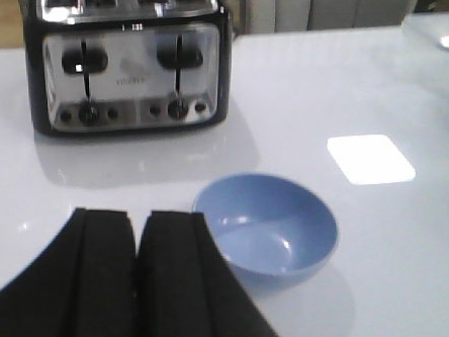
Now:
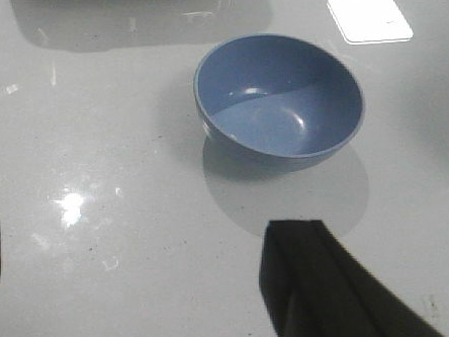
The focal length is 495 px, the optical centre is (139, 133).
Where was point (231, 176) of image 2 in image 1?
hidden
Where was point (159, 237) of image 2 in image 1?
out of view
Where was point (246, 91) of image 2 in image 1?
[238, 220]
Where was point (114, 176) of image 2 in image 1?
hidden
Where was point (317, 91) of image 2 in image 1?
[299, 220]
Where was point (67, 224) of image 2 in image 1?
out of view
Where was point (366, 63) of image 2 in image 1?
[343, 197]
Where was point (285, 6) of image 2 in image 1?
[270, 151]
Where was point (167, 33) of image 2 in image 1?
[169, 174]
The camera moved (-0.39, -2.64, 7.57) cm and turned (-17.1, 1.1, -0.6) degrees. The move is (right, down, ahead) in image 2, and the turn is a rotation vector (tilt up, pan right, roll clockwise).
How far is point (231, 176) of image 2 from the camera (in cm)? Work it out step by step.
Match in image 1: hidden, so can't triangulate
Depth by eye ≈ 41.9 cm
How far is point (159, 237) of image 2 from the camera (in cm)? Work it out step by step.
Match in image 1: out of view, so can't triangulate
Depth by eye ≈ 38.3 cm
